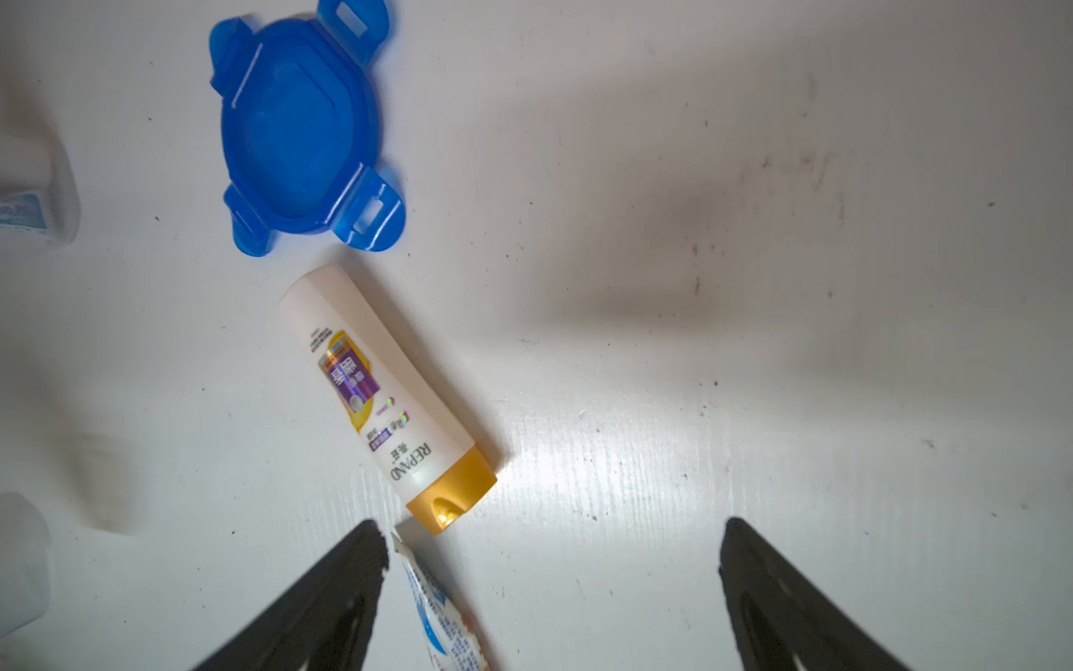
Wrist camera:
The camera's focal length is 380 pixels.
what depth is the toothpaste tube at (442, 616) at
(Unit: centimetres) roughly 18.6 centimetres
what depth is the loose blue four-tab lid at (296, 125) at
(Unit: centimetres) roughly 17.3 centimetres
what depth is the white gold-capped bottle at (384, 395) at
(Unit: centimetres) roughly 16.3 centimetres
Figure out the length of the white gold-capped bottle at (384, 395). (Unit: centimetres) roughly 11.9 centimetres
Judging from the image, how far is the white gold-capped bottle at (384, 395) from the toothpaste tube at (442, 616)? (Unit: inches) roughly 4.3 inches
